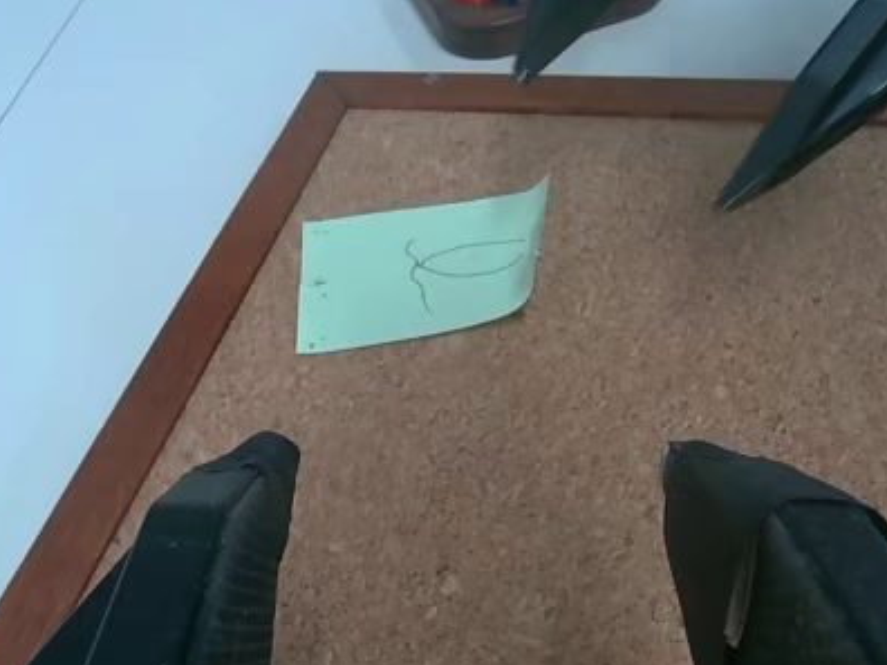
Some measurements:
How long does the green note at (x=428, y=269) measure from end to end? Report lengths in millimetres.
Approximately 65 millimetres.
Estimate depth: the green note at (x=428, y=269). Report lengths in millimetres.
About 236 millimetres from the camera.
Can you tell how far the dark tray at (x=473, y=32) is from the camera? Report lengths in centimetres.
30.5 centimetres, roughly.
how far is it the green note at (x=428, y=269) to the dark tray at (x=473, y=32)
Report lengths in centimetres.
It comes to 11.8 centimetres.
